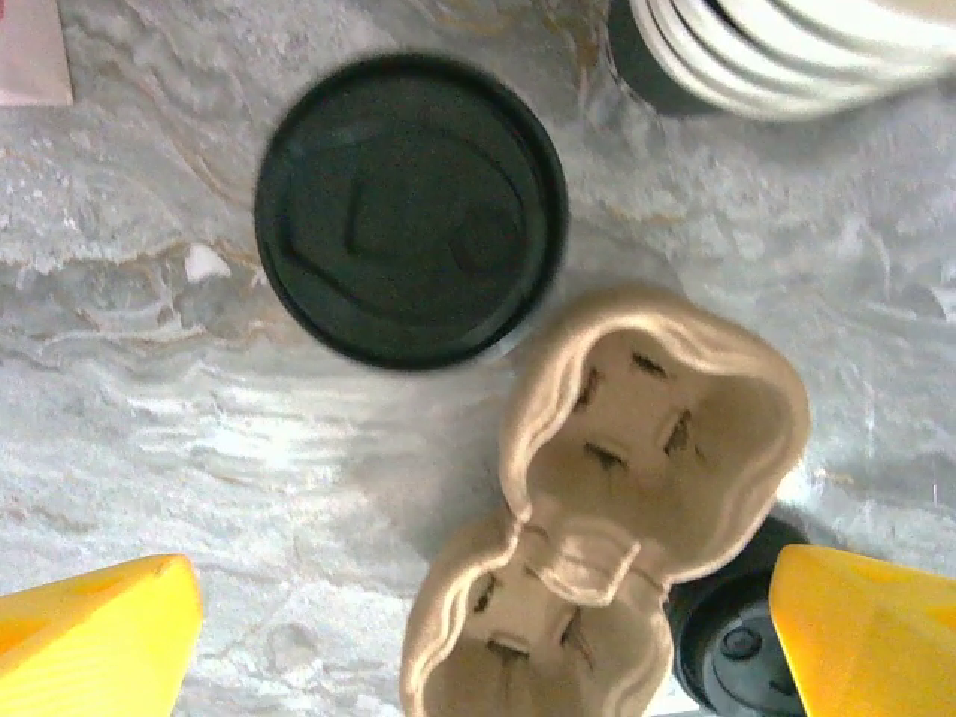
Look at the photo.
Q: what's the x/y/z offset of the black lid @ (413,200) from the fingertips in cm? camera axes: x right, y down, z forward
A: (-1.8, -7.6, 5.7)
